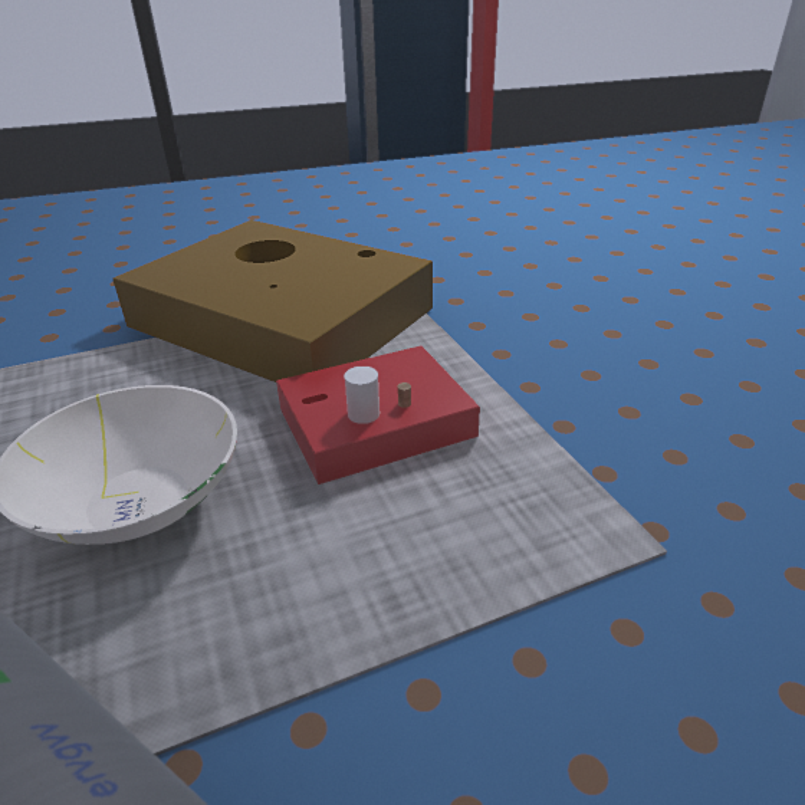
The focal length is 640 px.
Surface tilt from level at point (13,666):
49°
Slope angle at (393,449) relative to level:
90°
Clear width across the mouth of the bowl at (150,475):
9 centimeters
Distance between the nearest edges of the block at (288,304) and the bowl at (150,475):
5 centimeters
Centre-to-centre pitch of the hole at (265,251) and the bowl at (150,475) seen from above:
19 centimeters
